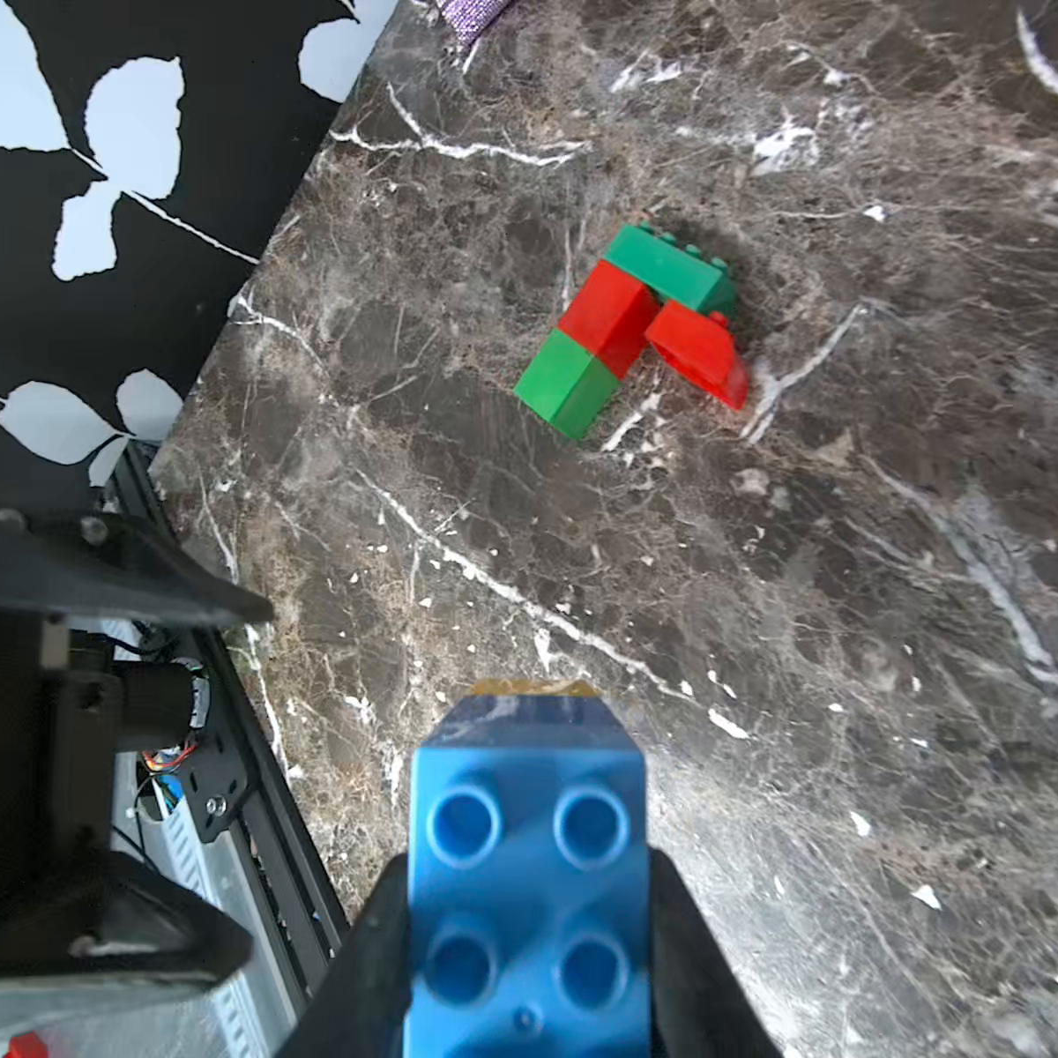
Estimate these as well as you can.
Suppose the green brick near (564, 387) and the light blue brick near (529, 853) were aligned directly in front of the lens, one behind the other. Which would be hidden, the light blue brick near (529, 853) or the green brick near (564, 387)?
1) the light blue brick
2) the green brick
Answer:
2
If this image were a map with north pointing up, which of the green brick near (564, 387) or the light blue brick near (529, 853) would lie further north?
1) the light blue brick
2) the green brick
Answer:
2
